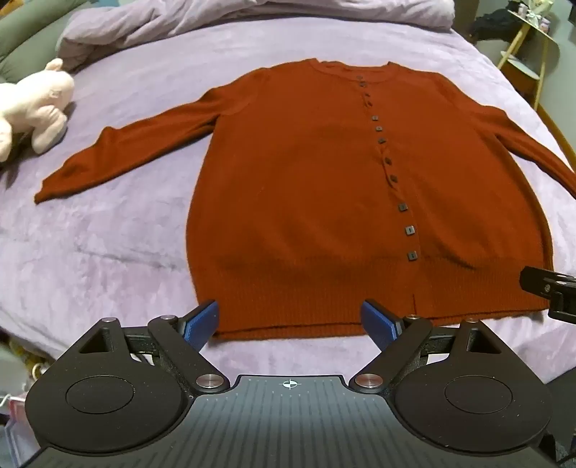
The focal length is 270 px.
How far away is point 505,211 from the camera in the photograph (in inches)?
10.89

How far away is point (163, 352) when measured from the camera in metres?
0.073

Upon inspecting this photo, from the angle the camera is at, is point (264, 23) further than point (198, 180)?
Yes

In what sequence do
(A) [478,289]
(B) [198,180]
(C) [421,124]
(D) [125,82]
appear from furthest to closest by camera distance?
(D) [125,82]
(C) [421,124]
(B) [198,180]
(A) [478,289]

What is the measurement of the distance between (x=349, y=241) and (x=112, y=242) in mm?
293

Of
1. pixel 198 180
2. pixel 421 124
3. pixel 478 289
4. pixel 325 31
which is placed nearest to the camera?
pixel 478 289

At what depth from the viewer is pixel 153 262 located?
11.37 inches

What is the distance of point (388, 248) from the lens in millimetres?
266

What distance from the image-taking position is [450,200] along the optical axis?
0.947ft

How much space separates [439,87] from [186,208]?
20.49 inches

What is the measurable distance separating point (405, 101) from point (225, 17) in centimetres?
74.5

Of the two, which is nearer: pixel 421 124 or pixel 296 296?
pixel 296 296

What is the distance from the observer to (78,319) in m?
0.252

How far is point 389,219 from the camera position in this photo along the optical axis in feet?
0.921

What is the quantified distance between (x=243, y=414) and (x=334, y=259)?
0.221m

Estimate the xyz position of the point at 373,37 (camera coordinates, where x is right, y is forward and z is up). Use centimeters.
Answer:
(23.9, 57.8, 56.7)

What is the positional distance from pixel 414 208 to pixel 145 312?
32.7cm

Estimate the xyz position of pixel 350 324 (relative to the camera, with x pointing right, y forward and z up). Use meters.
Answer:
(0.060, 0.247, -0.084)

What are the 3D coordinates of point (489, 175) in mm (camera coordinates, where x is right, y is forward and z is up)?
(298, 310, 93)

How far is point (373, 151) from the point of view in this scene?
0.334 meters

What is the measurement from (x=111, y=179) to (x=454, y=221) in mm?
487

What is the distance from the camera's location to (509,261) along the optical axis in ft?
0.805

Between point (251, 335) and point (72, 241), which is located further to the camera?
point (72, 241)
